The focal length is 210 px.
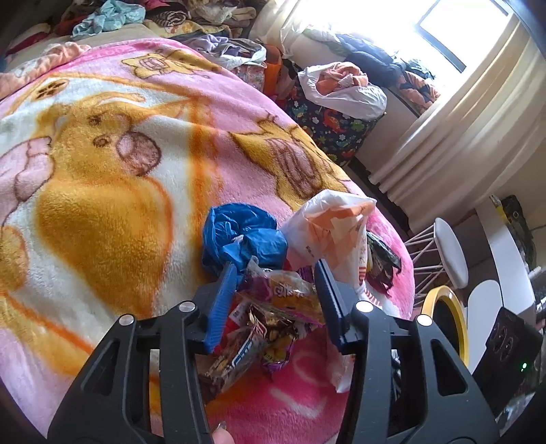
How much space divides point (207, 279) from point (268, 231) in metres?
0.058

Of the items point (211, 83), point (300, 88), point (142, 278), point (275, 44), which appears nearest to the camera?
point (142, 278)

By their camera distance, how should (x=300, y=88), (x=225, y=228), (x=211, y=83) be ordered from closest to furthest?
(x=225, y=228), (x=211, y=83), (x=300, y=88)

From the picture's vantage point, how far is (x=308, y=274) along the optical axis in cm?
14.5

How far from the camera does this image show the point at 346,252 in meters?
0.145

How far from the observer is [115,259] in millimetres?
117

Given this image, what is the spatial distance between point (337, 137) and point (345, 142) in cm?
5.2

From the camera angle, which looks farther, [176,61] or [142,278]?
[176,61]

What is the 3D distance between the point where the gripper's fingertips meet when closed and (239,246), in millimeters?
29

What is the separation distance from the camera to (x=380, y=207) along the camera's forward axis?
1.338 meters

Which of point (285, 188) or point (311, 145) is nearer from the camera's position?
point (285, 188)

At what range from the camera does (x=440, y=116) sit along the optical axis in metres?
0.783

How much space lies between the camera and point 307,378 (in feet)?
0.437

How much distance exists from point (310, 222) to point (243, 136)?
152 mm

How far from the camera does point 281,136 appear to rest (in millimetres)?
295

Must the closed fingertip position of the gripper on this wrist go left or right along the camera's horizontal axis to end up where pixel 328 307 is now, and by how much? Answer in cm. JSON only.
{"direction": "right", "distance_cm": 2.5}

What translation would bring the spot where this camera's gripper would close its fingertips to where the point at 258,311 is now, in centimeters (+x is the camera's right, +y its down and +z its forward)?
(-0.9, 2.6, -0.5)

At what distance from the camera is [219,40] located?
34.93 inches

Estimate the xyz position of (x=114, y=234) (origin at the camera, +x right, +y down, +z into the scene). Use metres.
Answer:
(-0.116, 0.012, 0.122)

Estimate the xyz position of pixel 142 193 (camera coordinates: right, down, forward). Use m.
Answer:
(-0.110, -0.020, 0.152)

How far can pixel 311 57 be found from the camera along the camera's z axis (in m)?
1.218

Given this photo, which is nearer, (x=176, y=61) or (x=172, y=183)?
(x=172, y=183)

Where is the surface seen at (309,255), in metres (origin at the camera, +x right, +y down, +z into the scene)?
(0.027, 0.028, 0.151)

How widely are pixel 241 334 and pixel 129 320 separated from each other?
73 millimetres

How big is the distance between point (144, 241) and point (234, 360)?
0.102 m

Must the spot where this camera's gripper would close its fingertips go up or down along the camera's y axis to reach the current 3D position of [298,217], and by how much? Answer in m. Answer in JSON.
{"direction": "up", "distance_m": 0.034}

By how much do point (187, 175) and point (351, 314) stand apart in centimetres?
18.0
